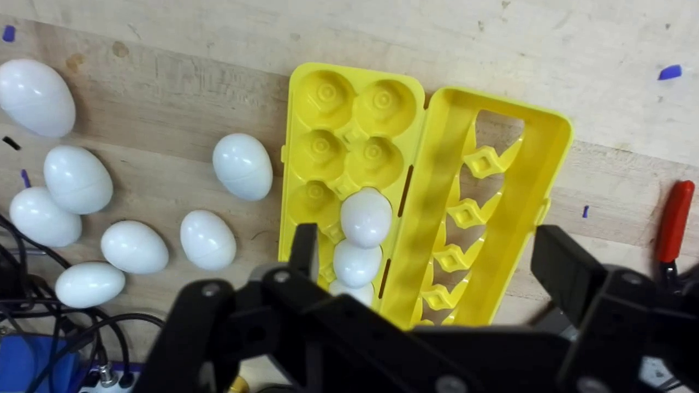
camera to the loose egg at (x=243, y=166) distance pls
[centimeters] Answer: 32.1 cm
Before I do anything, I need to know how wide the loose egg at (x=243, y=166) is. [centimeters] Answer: 4.4 cm
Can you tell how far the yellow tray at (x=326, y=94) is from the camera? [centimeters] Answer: 32.1 cm
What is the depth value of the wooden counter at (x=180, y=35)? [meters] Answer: 0.309 m
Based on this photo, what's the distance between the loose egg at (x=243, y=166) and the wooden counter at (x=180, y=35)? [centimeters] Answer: 11.0 cm
